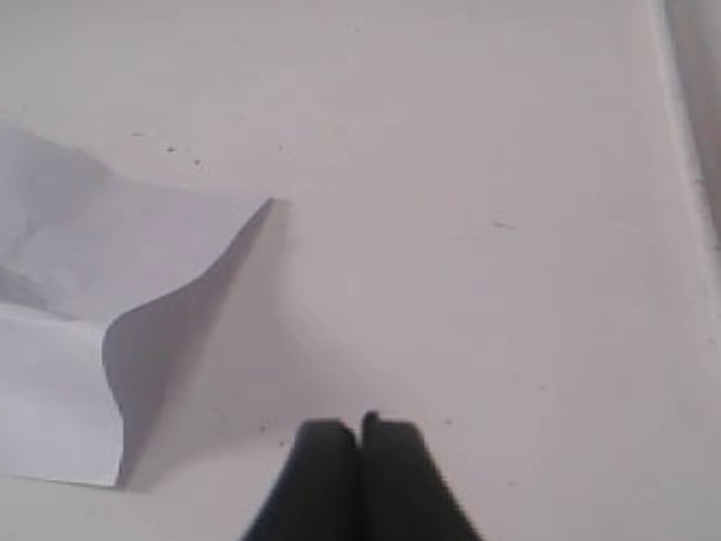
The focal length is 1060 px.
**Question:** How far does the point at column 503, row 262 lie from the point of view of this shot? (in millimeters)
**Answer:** Roughly 331mm.

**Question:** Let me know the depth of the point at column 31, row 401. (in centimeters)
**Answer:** Close to 29.0cm.

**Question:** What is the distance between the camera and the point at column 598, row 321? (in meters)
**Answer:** The point at column 598, row 321 sits about 0.313m away.

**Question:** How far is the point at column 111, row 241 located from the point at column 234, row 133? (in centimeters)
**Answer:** Around 6.9cm, point to point.

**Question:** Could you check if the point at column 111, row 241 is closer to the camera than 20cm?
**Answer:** No.

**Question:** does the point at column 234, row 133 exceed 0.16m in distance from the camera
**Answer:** Yes.

